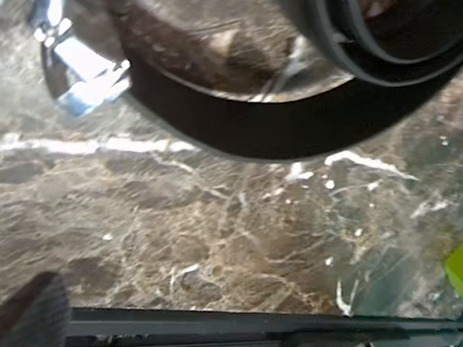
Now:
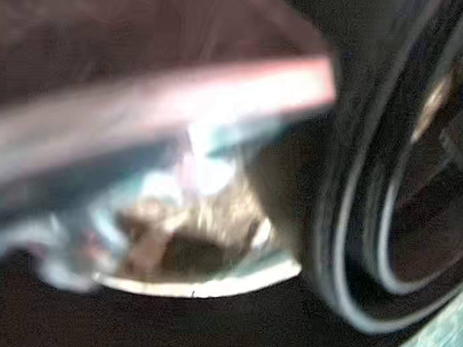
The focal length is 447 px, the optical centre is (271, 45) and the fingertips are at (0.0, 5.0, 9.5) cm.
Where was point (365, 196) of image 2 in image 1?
out of view
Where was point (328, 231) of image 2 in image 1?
out of view
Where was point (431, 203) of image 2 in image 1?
[422, 16]
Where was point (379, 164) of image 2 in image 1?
out of view
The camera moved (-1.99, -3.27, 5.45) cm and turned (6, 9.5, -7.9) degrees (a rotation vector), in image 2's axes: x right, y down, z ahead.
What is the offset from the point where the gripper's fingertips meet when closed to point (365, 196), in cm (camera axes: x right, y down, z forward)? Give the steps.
Same point in image 1: out of view, so can't triangulate
Depth by eye ~ 8.0 cm
Right of the camera ~ 1.7 cm
Down from the camera ~ 2.5 cm
From the fingertips = (right, down, depth) - fingertips = (1.7, 2.5, 8.0) - (0.0, 5.0, 9.5) = (1.7, -2.5, -1.5) cm
Between the fingers? no
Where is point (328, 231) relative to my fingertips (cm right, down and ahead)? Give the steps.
Same point in image 1: out of view, so can't triangulate
Depth by eye ~ 8.2 cm
Right of the camera ~ 1.1 cm
Down from the camera ~ 3.2 cm
From the fingertips = (right, down, depth) - fingertips = (1.1, 3.2, 8.2) - (0.0, 5.0, 9.5) = (1.1, -1.8, -1.3) cm
Between the fingers? no
